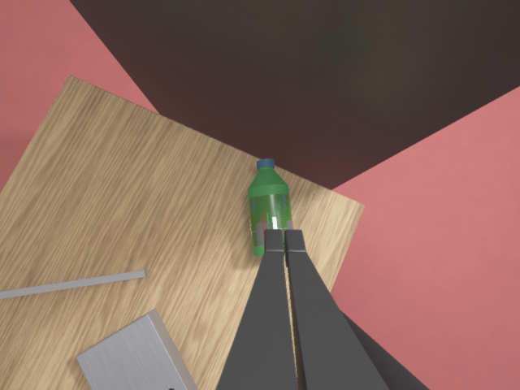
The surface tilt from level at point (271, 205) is 2°.
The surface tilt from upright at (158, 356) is 90°.
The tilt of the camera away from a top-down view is 8°.
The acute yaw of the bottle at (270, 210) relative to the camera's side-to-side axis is 84°.
